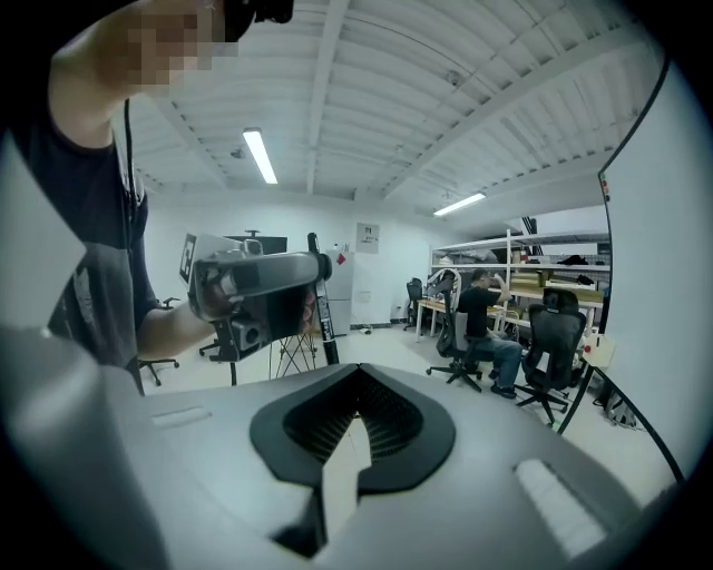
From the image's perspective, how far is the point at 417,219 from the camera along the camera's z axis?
359.0 cm

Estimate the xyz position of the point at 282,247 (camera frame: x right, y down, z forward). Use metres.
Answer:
(-1.221, -0.587, 2.608)

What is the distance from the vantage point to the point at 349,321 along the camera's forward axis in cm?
295.7

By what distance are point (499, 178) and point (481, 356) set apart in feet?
8.94

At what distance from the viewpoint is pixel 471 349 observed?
1.31m

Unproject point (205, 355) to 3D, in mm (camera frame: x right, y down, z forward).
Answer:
(-1976, 941, 1676)

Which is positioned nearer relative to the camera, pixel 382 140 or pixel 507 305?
pixel 382 140

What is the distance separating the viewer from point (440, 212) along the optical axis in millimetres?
2861

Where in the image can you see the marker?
(326, 324)

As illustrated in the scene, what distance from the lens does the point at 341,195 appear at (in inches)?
126.14

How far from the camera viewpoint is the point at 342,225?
321.8cm

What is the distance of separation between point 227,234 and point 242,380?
2.61m

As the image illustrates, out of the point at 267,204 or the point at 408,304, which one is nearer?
the point at 267,204

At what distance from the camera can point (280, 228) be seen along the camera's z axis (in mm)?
2952

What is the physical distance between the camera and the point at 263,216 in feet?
9.36

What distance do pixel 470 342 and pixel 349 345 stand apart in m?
1.74

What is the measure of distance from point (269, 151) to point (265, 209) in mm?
1142

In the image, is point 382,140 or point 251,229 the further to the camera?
point 251,229
